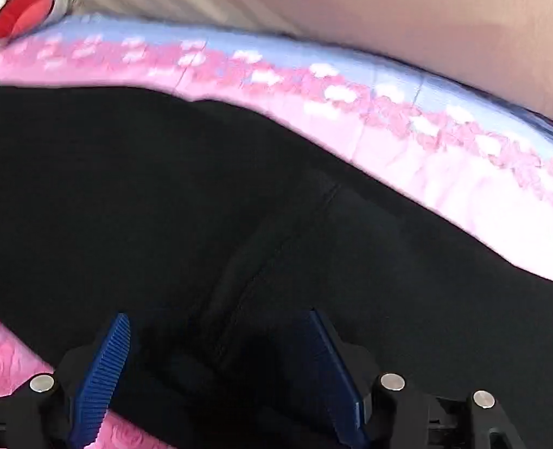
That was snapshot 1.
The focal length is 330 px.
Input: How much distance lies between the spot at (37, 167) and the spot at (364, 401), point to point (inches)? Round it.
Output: 10 inches
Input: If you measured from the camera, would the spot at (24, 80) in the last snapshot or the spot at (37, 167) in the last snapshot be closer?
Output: the spot at (37, 167) in the last snapshot
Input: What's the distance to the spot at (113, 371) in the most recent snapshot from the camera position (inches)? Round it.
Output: 3 inches
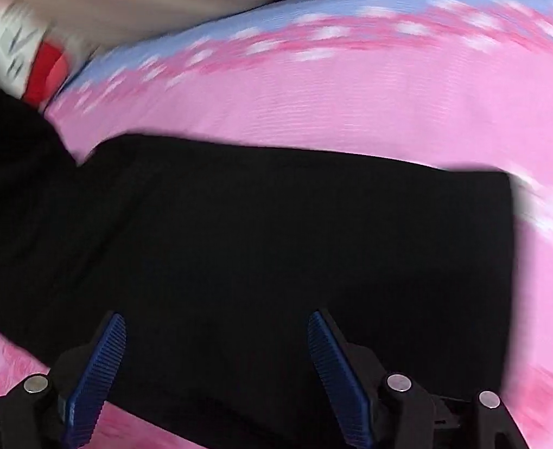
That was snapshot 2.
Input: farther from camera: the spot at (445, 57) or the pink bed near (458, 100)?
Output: the spot at (445, 57)
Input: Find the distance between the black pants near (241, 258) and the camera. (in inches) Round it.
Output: 7 inches
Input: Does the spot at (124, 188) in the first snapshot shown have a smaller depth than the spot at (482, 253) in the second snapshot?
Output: no
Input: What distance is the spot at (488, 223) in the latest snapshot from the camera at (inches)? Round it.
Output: 6 inches
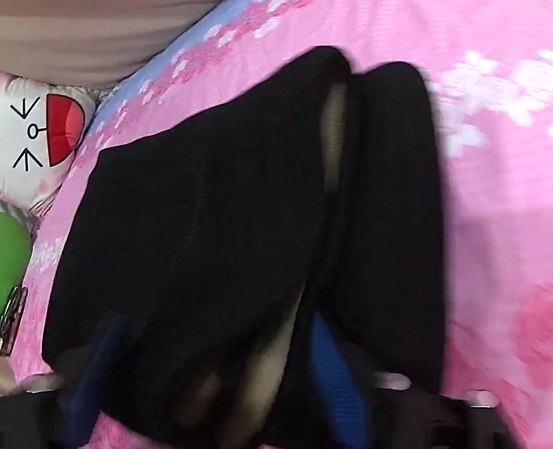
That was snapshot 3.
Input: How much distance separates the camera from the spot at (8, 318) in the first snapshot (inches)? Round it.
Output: 5 inches
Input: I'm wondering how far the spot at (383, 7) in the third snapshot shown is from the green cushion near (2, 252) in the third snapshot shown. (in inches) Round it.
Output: 35 inches
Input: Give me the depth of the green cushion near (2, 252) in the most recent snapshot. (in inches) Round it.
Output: 24 inches
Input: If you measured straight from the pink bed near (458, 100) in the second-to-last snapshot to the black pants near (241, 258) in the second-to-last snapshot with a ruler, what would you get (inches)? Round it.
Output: 8 inches
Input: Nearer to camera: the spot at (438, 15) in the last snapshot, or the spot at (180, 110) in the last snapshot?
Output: the spot at (438, 15) in the last snapshot
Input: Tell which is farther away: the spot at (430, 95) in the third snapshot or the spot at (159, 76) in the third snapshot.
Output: the spot at (159, 76) in the third snapshot
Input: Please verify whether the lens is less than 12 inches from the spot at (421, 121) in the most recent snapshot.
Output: yes
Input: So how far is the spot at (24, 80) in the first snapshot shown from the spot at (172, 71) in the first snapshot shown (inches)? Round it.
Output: 9 inches
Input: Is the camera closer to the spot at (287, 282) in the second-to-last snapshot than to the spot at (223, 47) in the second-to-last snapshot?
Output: yes
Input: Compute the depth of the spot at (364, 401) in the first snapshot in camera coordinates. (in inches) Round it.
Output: 3 inches
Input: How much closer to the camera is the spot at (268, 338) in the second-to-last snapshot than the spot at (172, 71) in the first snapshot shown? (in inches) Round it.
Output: 8 inches
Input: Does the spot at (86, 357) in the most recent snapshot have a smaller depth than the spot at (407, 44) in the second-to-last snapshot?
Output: yes
